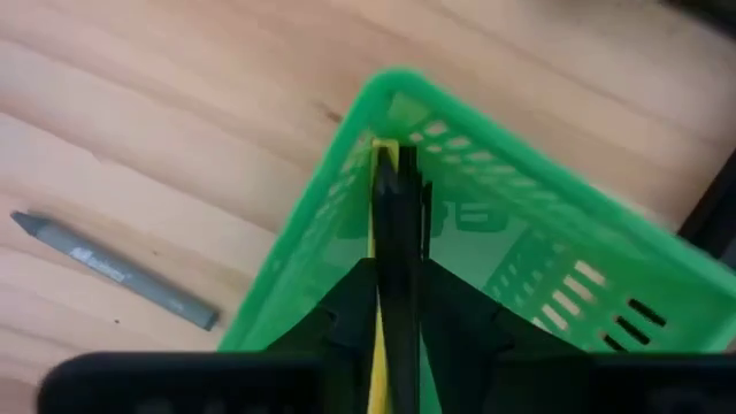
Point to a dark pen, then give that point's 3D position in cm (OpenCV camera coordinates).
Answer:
(395,219), at (0.9, 0.3, 10.6)

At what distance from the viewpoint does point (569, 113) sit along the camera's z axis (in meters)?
0.140

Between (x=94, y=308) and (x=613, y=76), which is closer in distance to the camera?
(x=613, y=76)

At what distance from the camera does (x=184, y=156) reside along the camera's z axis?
0.145 metres

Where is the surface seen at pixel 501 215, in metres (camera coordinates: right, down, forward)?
(0.055, 0.002, 0.150)

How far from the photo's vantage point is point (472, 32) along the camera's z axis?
134 millimetres

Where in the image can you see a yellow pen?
[376, 161]

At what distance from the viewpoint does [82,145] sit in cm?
14.4

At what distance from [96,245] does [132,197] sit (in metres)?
0.027

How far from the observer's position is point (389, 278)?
102mm

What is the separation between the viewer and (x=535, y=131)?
0.142m

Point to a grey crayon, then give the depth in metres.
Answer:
(113,273), 0.152 metres

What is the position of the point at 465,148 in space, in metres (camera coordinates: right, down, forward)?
(0.036, -0.022, 0.135)

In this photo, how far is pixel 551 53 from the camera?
135mm

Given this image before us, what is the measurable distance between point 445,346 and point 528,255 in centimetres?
9.0

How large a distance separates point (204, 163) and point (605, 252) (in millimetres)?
157

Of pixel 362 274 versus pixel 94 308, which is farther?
pixel 94 308

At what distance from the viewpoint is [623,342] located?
12.9 centimetres

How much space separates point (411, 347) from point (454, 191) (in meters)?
0.067

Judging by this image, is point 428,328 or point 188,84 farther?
point 188,84
